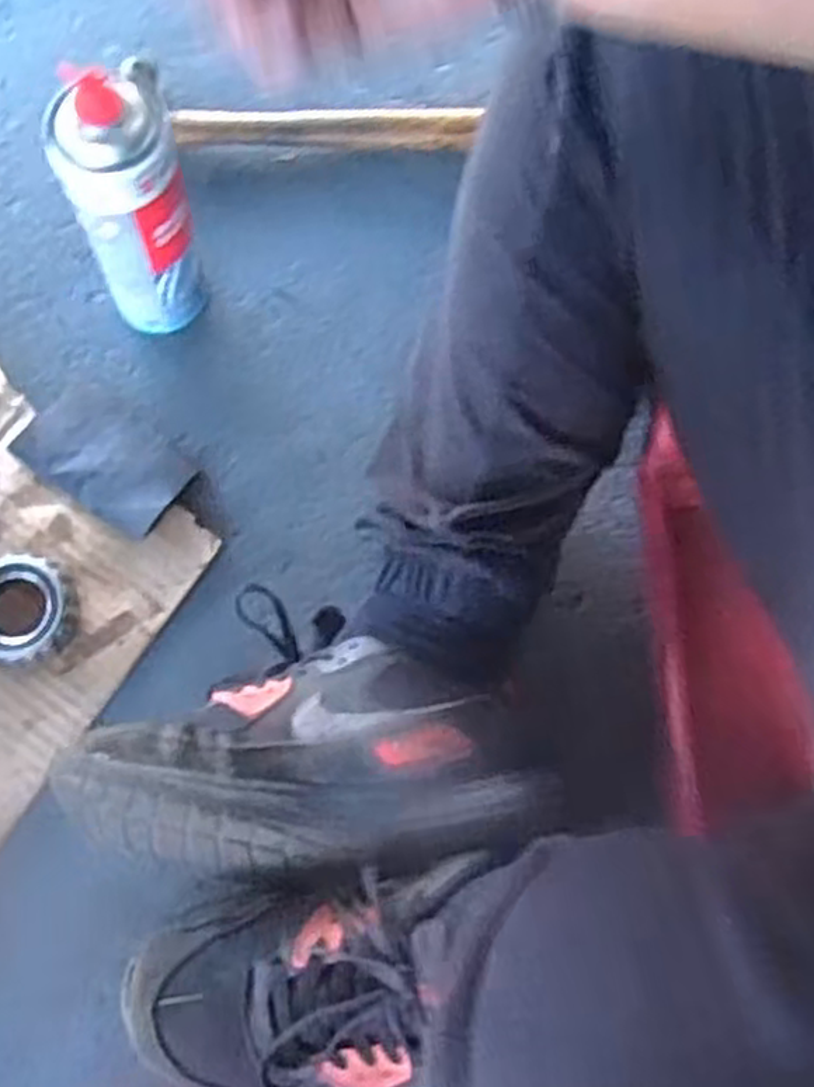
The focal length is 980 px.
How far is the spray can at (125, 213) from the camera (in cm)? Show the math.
Opposite edges: (94, 66), (150, 335)
Real size ~ 16.8 cm
Size in the image = sqrt((150 - 94)**2 + (335 - 66)**2) = 275 px
Depth = focal length * real size / size in the image = 980 * 16.8 / 275 = 59.9 cm
